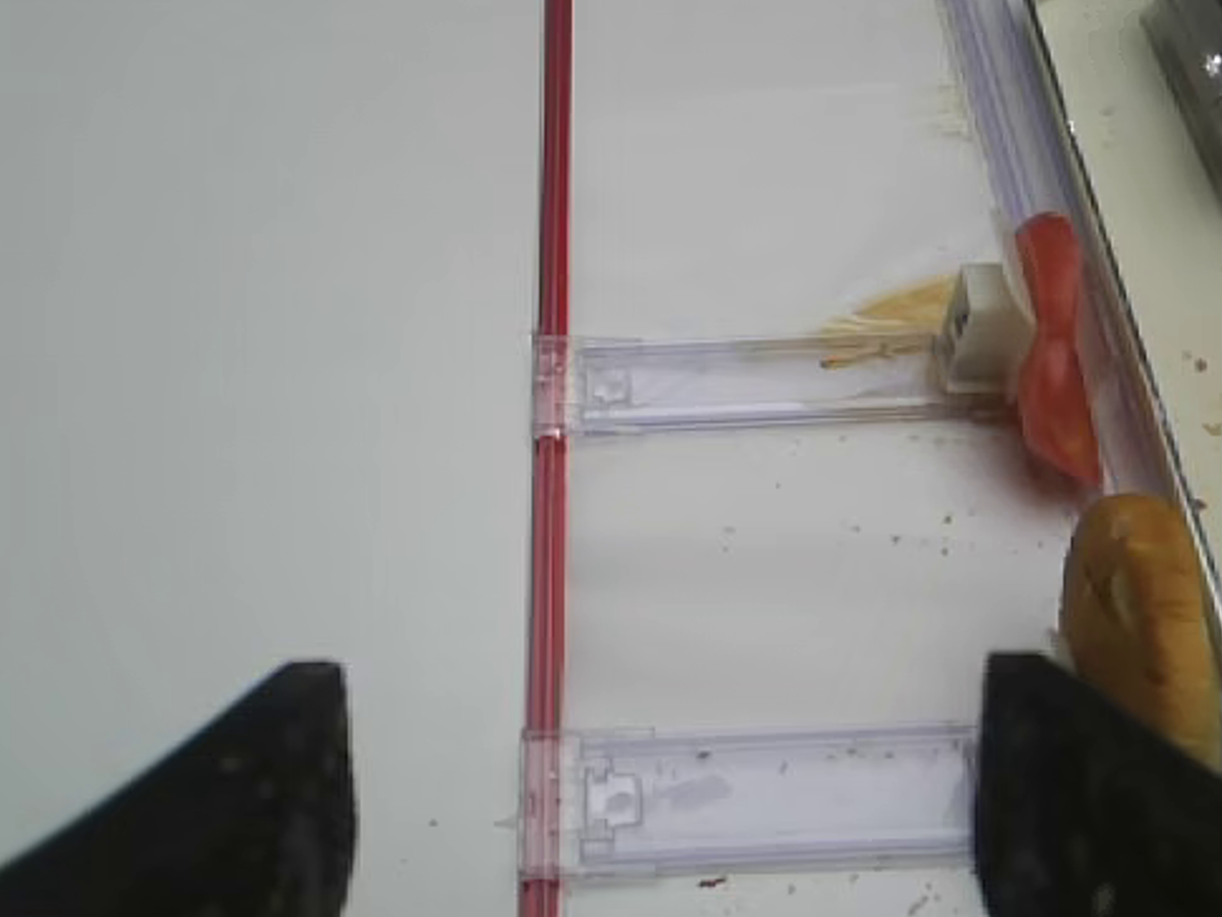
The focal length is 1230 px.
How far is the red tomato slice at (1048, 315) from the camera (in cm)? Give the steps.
Physical size ≈ 7.9 cm
Edges: (1040, 215), (1062, 468)
Size in pixels = sqrt((1062 - 1040)^2 + (468 - 215)^2) = 254 px
Distance = focal length * physical size / size in pixels = 1230 * 7.9 / 254 = 38.3 cm
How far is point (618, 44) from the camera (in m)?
0.506
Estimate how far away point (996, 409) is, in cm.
40.0
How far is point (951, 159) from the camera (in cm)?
46.4
